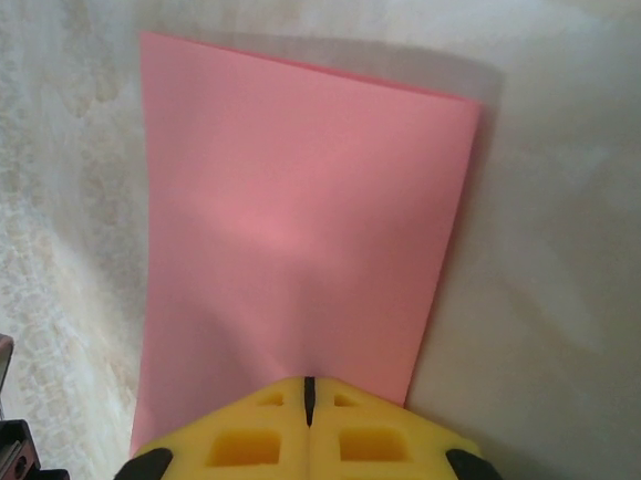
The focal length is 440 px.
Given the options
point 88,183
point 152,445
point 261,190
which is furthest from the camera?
point 88,183

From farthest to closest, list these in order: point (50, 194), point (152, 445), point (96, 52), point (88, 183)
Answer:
point (50, 194) → point (88, 183) → point (96, 52) → point (152, 445)

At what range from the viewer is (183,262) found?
0.409ft

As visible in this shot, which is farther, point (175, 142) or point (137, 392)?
point (137, 392)

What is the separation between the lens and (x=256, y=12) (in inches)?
3.34

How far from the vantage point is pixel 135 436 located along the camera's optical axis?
18.5 cm

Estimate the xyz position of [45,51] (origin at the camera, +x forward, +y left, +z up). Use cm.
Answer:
(17.4, 11.3, 7.8)

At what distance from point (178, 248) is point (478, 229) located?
0.289 feet

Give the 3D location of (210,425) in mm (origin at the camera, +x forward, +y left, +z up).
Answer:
(70, 18, -30)

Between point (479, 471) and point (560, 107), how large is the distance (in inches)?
1.89

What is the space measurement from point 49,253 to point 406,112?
0.773ft

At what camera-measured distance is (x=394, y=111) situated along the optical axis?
2.65 inches

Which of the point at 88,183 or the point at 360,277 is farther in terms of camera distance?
the point at 88,183

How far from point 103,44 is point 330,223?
0.11 meters

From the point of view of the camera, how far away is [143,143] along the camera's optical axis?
130 millimetres

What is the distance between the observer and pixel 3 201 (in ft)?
0.97

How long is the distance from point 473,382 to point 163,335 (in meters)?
0.11

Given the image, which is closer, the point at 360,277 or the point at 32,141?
the point at 360,277

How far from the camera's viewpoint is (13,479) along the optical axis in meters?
0.12

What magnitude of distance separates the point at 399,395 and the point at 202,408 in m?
0.08

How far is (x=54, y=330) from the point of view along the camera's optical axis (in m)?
0.26

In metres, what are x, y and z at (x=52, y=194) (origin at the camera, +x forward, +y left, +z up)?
(0.208, 0.131, 0.022)

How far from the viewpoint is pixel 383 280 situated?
2.97 inches
